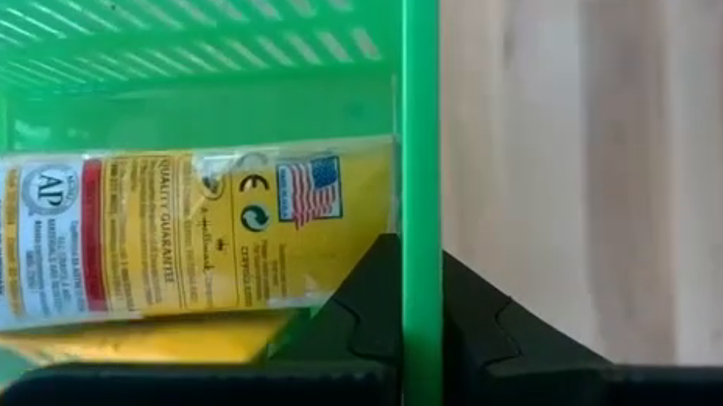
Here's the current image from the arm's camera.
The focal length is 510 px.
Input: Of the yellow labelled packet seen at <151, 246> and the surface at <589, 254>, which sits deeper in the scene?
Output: surface at <589, 254>
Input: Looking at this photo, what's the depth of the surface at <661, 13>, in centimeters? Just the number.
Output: 28.0
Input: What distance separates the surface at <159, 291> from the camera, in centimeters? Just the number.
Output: 12.7
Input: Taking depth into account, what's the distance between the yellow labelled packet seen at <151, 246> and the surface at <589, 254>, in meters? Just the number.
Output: 0.238
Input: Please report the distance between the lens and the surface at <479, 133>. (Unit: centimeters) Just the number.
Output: 30.2
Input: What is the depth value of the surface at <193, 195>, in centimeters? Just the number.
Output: 12.6
